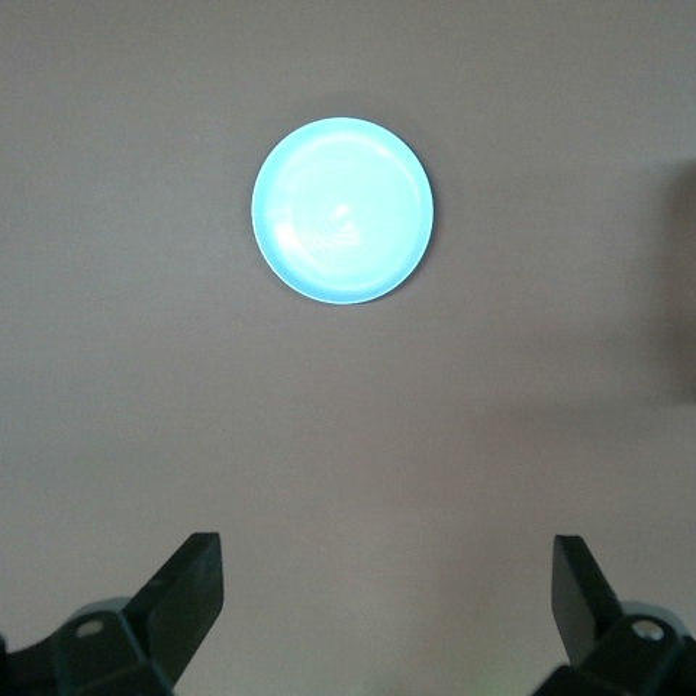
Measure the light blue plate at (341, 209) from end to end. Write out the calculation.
Physical size ≈ 18.6 cm
Edges: (342, 118), (342, 303)
Apparent size = 303 - 118 = 185 px
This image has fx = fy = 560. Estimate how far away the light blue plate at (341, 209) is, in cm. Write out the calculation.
Distance = focal length × physical size / apparent size = 560 × 18.6 / 185 = 56.3 cm
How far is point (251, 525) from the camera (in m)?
0.638
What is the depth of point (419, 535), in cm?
63.5
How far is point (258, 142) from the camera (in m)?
0.578
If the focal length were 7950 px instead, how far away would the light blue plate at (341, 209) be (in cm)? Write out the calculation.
Distance = focal length × physical size / apparent size = 7950 × 18.6 / 185 = 799.3 cm
